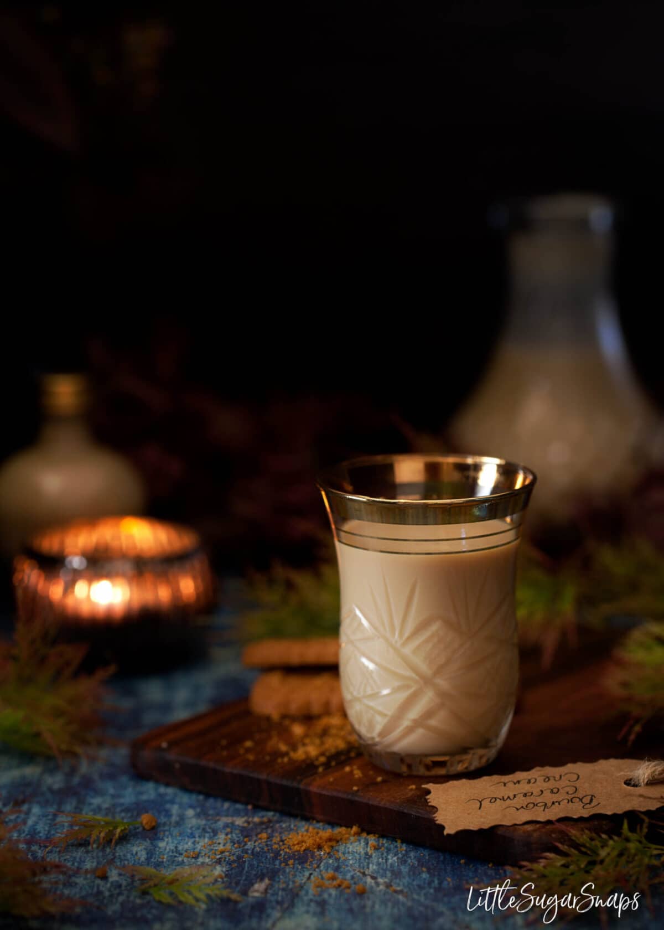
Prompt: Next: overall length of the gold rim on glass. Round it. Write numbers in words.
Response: six centimetres

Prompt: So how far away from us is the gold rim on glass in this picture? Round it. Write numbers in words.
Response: forty-nine centimetres

